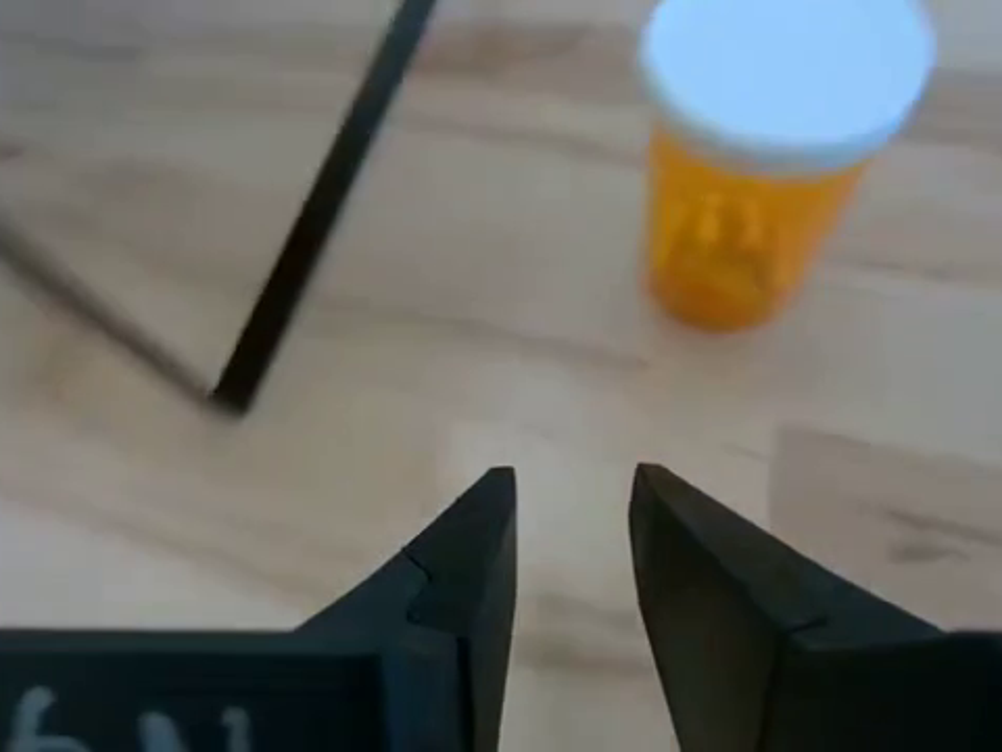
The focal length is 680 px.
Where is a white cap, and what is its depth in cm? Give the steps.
Position in the image: (783, 80)
Endpoints: (648, 86), (923, 86)
Apparent size = 923 − 648 = 275 px
True size ≈ 4.4 cm
Depth = focal length × true size / apparent size = 680 × 4.4 / 275 = 10.9 cm
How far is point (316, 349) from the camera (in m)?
0.179
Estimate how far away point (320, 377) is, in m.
0.176
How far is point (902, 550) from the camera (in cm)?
14.2
